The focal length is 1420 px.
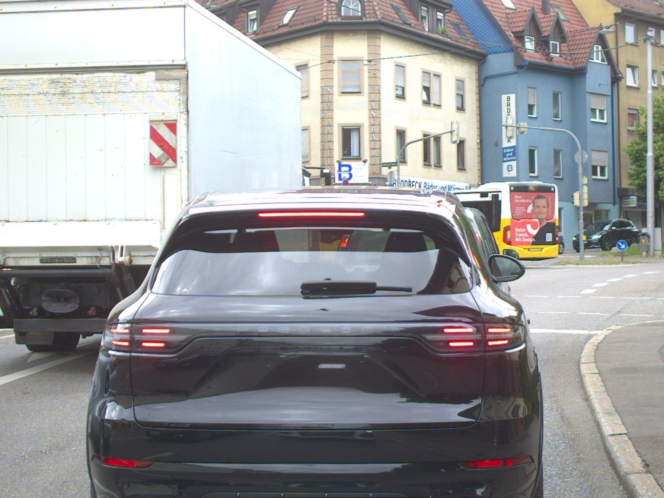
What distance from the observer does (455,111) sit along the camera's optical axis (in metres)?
75.1

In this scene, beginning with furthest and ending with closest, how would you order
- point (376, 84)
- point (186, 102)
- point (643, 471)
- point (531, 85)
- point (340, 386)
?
1. point (531, 85)
2. point (376, 84)
3. point (186, 102)
4. point (643, 471)
5. point (340, 386)

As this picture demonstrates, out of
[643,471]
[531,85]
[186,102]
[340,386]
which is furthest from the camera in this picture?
[531,85]

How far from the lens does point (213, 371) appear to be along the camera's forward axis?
5.53m

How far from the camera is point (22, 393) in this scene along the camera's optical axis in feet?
40.1

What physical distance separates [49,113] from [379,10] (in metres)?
56.9

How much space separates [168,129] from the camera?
13.0m

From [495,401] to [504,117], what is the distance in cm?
7381

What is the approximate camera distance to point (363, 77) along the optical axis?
69.0 metres

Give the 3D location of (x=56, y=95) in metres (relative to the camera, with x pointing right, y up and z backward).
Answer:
(-2.58, 1.43, -13.33)

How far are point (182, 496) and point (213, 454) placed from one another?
0.20 m

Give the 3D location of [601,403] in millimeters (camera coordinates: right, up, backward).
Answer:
(2115, -1203, -11139)

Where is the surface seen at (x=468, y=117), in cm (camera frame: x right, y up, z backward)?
(733, 700, -7620)

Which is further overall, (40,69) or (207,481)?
(40,69)

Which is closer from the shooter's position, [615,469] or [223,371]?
[223,371]

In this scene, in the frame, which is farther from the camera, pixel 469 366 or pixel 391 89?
pixel 391 89

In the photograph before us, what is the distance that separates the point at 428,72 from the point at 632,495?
65.6m

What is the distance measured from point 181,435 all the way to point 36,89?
838 cm

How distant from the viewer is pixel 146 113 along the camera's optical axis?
43.4 feet

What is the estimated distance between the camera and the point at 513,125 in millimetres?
78159

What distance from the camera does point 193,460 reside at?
5634 millimetres

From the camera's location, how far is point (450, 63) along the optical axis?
74519 millimetres

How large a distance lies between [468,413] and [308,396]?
2.05ft
